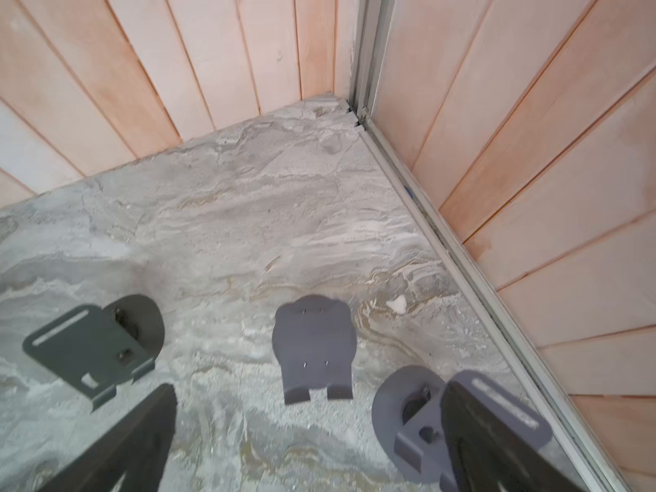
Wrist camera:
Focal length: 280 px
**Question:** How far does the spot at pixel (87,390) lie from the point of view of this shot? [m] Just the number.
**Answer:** 0.229

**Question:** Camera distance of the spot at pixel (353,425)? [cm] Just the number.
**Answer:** 26.2

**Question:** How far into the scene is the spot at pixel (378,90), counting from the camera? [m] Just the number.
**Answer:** 0.425

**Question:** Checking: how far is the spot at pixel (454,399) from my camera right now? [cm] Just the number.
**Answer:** 9.1

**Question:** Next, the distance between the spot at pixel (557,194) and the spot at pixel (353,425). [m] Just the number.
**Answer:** 0.266

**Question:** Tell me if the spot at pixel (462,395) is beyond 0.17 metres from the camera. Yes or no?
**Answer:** No

